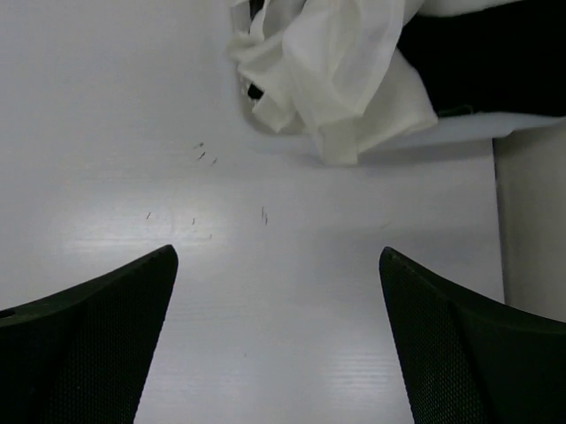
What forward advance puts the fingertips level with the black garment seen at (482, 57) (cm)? 13.9cm
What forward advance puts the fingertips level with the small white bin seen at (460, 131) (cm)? 11.7cm
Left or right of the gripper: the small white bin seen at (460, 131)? right
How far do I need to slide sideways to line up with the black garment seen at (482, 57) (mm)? right by 129mm
